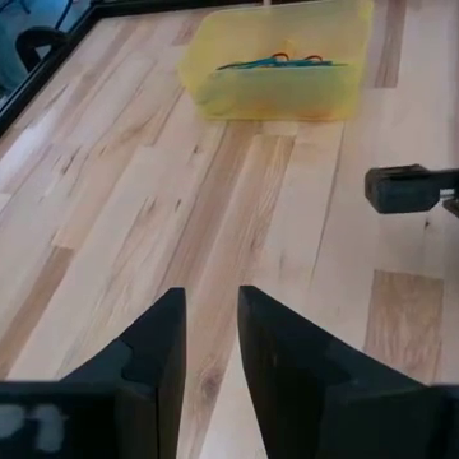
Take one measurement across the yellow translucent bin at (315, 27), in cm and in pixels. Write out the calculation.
Real span ≈ 19.2 cm
Opposite edges: (181, 60), (365, 60)
Span in the image = 365 - 181 = 184 px
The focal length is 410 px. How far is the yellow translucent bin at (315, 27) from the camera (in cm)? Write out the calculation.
Depth = focal length * real span / span in the image = 410 * 19.2 / 184 = 42.8 cm
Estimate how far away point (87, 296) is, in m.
0.372
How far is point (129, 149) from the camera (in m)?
0.486
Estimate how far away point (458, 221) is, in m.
0.323
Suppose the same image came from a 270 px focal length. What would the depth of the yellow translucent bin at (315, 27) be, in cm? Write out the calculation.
Depth = focal length * real span / span in the image = 270 * 19.2 / 184 = 28.2 cm
